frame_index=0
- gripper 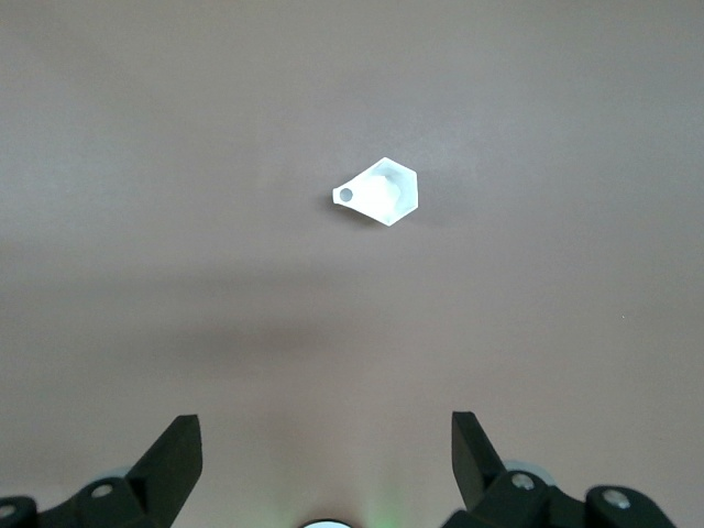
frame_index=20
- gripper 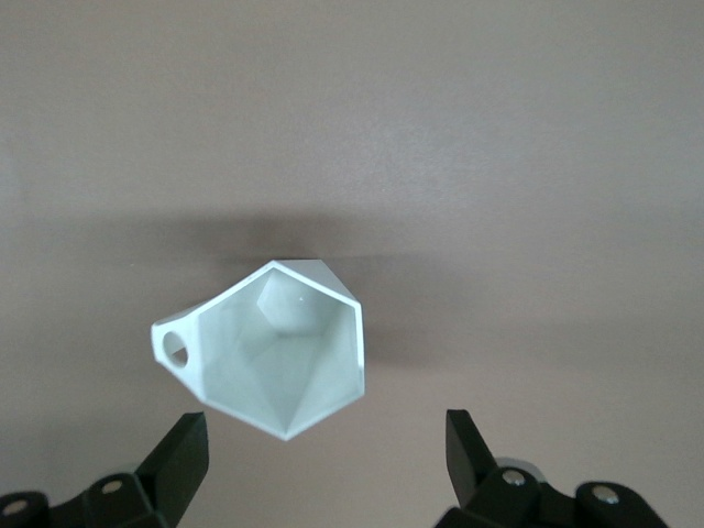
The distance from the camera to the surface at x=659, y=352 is 0.293m.
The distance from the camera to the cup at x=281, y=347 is 0.266m.
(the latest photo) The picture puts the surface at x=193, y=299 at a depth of 0.280m.
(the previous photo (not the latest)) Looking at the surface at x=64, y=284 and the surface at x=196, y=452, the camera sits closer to the surface at x=196, y=452.
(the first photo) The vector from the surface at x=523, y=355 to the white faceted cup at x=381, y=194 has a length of 0.341m.
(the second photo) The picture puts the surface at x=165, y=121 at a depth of 0.262m.
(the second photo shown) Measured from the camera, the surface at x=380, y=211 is 0.273m away.
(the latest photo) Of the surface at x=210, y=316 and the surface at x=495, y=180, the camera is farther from the surface at x=495, y=180.
